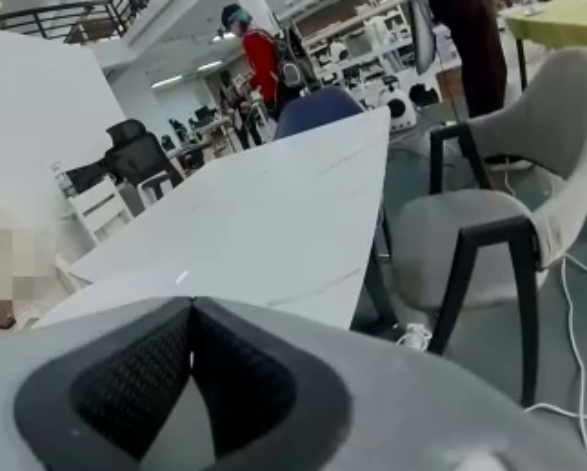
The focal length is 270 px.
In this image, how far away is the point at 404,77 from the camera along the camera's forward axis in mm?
3069

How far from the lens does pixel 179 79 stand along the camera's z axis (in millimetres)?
4885

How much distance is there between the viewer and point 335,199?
42.9 centimetres

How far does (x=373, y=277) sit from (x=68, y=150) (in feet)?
7.102

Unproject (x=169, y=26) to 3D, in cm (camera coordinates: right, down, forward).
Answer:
(-156.8, -291.4, 284.2)

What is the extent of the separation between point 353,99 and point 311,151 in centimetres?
49.9

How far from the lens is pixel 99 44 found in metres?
2.690

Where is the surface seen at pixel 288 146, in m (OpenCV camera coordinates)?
(-0.007, -0.251, 0.776)

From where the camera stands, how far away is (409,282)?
62.3 centimetres

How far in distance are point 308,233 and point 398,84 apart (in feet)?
8.079

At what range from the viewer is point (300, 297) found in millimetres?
289

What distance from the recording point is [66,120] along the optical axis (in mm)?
1516

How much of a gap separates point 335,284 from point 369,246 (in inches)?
2.36

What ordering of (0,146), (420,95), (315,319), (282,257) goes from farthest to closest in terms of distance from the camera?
(420,95) > (0,146) > (282,257) > (315,319)

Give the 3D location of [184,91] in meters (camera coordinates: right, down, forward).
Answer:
(-2.196, -3.028, 4.972)

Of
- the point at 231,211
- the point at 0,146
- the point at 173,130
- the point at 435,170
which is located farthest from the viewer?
the point at 173,130

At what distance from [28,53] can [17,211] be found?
53.19 inches

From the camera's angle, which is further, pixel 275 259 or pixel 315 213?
pixel 315 213

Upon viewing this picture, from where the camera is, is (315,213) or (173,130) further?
(173,130)

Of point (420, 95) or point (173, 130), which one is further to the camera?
point (173, 130)

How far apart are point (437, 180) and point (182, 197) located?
748 mm

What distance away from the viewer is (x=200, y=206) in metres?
0.617

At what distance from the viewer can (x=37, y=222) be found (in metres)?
1.380
